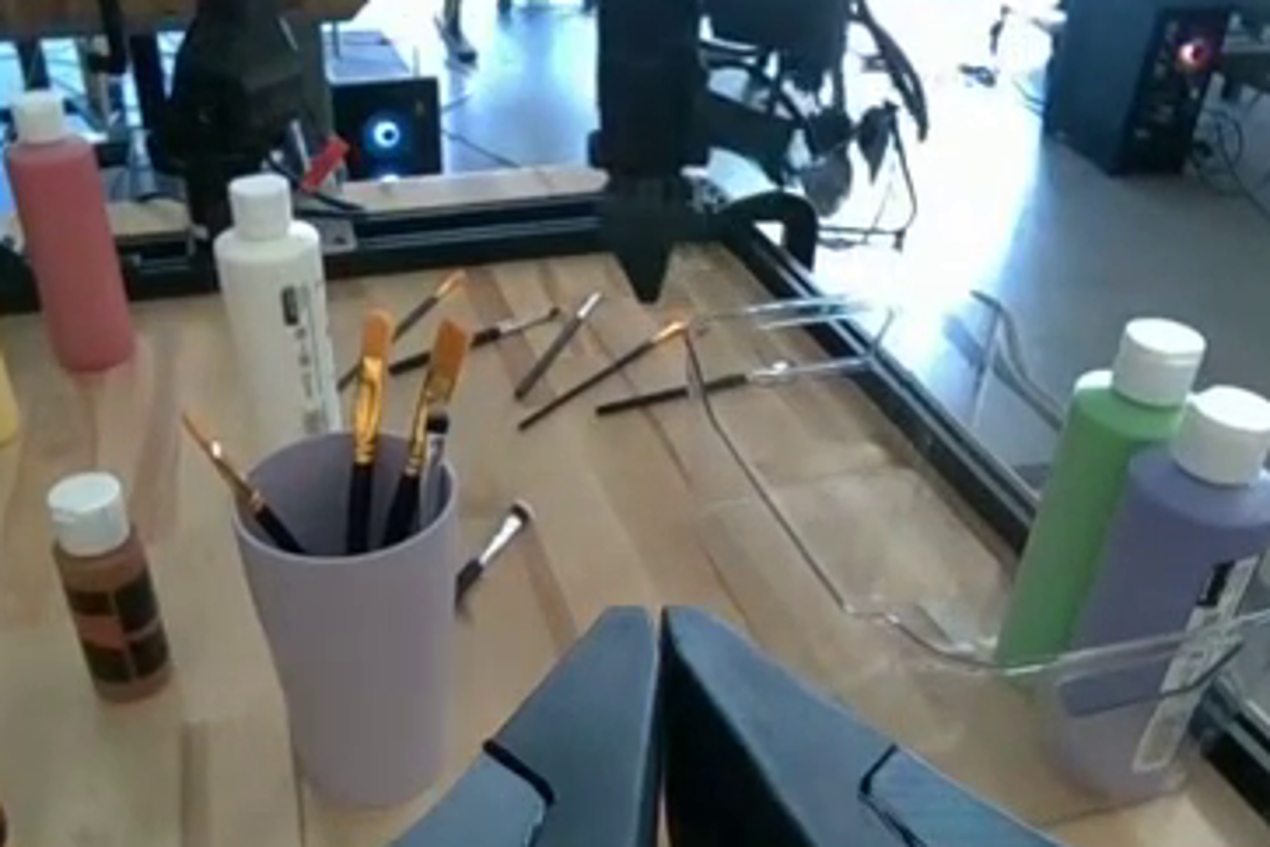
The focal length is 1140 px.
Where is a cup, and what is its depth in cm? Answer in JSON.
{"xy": [355, 614], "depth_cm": 37.1}
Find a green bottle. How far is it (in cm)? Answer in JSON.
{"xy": [1124, 407], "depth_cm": 41.2}
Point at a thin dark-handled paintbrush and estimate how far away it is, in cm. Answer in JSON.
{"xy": [253, 502], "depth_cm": 38.4}
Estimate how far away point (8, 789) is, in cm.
44.0
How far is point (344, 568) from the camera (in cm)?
35.6
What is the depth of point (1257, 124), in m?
3.278
